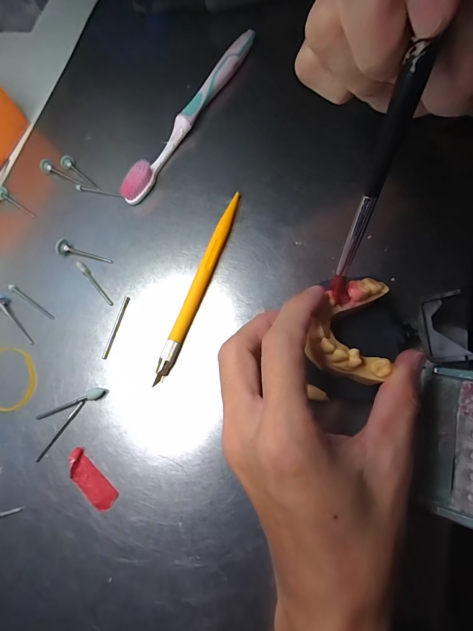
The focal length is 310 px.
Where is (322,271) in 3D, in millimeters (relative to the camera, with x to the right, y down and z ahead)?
(57, -29, 208)

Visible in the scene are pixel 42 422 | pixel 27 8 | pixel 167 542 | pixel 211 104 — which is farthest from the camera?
pixel 27 8

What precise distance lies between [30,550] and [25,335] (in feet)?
0.425

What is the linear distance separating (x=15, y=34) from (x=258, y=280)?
0.379 meters

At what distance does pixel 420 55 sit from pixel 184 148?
0.189 meters

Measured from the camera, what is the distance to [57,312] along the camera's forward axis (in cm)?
21.8

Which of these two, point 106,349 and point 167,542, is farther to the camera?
point 106,349

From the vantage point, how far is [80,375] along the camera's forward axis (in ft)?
0.665

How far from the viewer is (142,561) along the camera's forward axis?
16.9 cm

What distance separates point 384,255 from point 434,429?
4.27 inches

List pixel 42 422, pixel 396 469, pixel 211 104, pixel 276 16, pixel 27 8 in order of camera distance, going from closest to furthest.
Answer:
pixel 396 469
pixel 42 422
pixel 211 104
pixel 276 16
pixel 27 8

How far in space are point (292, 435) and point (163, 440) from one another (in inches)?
4.10

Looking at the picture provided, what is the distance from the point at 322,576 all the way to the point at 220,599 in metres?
0.086

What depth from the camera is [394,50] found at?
9.7 cm

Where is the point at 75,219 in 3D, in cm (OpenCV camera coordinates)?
(-12.4, -7.4, 23.9)

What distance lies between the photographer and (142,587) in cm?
16.6

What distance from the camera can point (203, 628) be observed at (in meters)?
0.162

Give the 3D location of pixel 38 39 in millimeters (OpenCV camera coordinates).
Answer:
(-202, -283, 319)

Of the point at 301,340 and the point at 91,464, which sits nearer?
the point at 301,340

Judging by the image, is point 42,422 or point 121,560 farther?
point 42,422

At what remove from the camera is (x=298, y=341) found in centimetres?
12.5

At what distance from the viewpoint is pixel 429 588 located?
160 millimetres

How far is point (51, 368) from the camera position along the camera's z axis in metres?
0.208
